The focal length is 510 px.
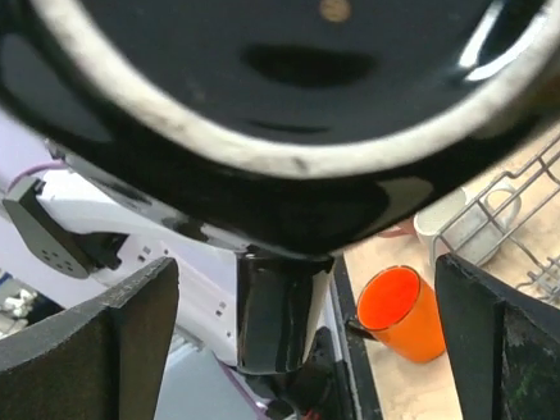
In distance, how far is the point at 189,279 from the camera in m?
0.537

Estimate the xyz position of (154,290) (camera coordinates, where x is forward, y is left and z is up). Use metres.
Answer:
(0.127, 0.031, -0.020)

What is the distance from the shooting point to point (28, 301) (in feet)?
4.722

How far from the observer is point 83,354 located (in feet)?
0.290

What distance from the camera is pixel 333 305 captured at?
78.2 cm

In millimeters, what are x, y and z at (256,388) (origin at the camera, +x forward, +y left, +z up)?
(618, 28, -219)

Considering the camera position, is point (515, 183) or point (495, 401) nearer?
point (495, 401)

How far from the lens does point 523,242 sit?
0.588 m

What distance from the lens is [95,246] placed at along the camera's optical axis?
47.3 cm

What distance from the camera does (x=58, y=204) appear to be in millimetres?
414

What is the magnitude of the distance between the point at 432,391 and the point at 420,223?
201 millimetres

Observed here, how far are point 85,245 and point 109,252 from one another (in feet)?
0.085

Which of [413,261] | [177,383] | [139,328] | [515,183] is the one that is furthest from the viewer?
[177,383]

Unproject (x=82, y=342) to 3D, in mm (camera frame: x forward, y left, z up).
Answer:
(89, 34, -23)

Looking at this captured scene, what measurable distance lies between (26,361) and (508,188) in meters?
0.676

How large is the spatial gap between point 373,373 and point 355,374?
0.030 m

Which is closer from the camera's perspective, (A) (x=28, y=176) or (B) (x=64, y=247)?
(A) (x=28, y=176)

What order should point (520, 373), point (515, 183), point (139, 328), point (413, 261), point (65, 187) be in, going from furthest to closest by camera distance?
point (413, 261) > point (515, 183) > point (65, 187) > point (139, 328) > point (520, 373)

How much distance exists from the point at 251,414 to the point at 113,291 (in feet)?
2.268

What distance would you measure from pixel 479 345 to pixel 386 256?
0.665 metres

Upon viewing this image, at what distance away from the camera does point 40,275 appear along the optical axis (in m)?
0.916

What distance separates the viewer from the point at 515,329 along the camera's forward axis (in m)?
0.088

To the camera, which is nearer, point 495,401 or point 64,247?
point 495,401
